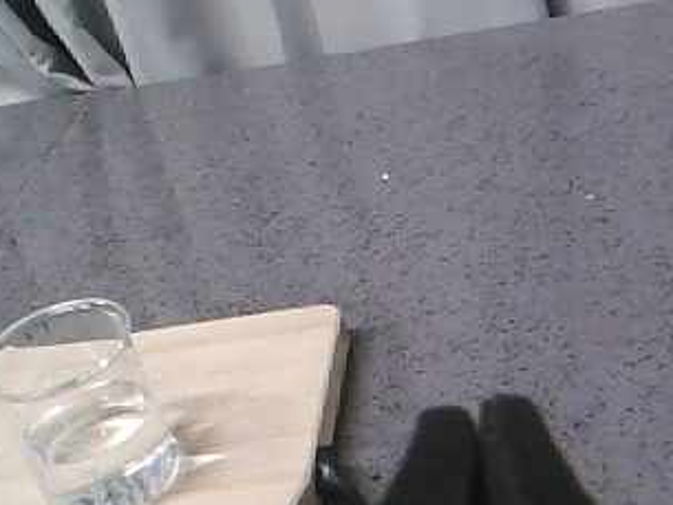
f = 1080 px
> Is pixel column 43, row 137 less than 100 centimetres away from where the picture was taken?
Yes
> Checking: how far is pixel column 451, row 360 from my camera right now? Report lengths in centimeters.
43.3 centimetres
> Give me the direct distance from pixel column 252, row 14 to pixel column 298, row 146. Report lengths in centimeters.
16.6 centimetres
> the depth at pixel column 232, row 320? Report lengths in centimeters.
46.2 centimetres
> Say which is nearer to the lens: pixel column 298, row 146 or pixel column 385, row 320.
Pixel column 385, row 320
> How far is it from pixel column 43, row 137 over to pixel column 232, row 320? Report lengths in centimeters.
32.2 centimetres
> Compare the depth of pixel column 252, row 14 and pixel column 468, row 484; which is closer to the camera?
Pixel column 468, row 484
